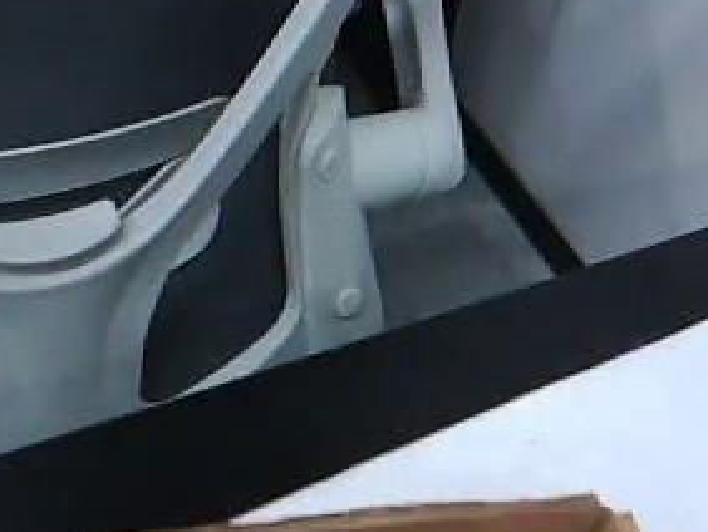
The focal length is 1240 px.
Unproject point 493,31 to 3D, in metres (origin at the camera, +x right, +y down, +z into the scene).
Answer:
(0.168, -0.283, 1.499)

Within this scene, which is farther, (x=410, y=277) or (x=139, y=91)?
(x=410, y=277)

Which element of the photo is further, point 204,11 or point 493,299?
point 204,11

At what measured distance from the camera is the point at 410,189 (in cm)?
81.2

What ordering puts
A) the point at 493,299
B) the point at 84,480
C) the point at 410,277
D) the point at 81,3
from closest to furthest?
1. the point at 84,480
2. the point at 493,299
3. the point at 81,3
4. the point at 410,277

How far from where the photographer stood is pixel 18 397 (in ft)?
2.188

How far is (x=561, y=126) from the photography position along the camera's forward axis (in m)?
1.411

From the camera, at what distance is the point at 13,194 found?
25.05 inches

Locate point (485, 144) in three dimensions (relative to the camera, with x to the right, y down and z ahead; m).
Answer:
(0.160, -0.147, 1.498)

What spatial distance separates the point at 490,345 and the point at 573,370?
0.098 ft

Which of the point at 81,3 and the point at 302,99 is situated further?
the point at 302,99

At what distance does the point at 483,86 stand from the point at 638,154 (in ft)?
1.065

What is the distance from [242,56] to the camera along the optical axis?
0.644m

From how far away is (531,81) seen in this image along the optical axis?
56.79 inches

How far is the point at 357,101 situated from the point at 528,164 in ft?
2.221

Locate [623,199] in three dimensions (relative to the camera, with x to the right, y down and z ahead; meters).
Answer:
(0.293, -0.072, 1.331)

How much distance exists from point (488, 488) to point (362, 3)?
1.831ft

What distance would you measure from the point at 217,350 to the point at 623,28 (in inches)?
26.55

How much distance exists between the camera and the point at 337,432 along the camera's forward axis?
40.1 cm

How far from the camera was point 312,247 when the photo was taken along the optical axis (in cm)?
76.4

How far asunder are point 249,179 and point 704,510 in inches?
16.12

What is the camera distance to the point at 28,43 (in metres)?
0.572

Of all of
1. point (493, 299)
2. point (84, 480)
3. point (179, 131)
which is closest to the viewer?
point (84, 480)
